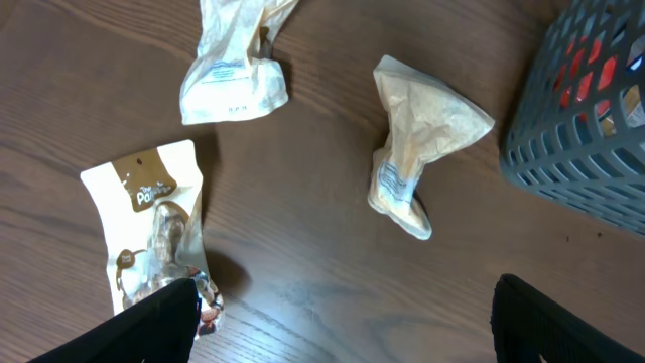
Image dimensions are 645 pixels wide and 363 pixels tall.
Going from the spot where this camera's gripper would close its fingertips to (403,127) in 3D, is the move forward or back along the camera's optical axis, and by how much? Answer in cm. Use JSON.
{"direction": "forward", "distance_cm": 25.5}

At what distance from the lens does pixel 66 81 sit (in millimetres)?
417

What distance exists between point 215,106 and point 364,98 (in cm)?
18.2

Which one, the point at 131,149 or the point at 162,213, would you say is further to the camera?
the point at 131,149

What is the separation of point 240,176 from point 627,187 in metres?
0.359

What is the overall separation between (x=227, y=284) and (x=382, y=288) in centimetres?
18.1

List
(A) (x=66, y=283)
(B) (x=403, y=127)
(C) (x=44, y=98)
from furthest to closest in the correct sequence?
(C) (x=44, y=98) > (A) (x=66, y=283) > (B) (x=403, y=127)

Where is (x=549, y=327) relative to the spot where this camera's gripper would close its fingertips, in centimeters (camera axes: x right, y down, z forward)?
(4.9, -0.3, -2.6)

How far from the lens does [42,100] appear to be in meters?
0.413

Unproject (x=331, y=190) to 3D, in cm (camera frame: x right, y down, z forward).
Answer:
(0.7, 1.0, 39.7)

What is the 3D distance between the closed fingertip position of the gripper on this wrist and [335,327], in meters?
0.310

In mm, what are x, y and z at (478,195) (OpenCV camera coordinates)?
(186, 16, 396)

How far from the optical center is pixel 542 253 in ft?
1.267

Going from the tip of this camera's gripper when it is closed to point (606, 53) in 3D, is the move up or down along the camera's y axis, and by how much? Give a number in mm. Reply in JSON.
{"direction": "up", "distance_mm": 127}

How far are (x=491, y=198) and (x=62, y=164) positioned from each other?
0.528 m

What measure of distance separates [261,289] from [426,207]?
0.219 m

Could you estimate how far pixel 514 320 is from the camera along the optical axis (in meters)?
0.082

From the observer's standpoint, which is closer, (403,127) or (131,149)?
(403,127)

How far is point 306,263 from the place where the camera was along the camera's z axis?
1.263ft

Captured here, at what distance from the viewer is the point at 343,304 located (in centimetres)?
37.8

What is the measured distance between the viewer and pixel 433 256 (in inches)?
15.19

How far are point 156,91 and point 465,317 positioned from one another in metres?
0.466

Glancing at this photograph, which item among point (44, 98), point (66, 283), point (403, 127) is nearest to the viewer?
point (403, 127)

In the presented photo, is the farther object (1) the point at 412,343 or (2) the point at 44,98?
(2) the point at 44,98

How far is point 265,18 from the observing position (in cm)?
37.5

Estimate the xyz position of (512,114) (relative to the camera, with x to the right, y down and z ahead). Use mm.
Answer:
(237, -85, 410)

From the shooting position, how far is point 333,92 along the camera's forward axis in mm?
414
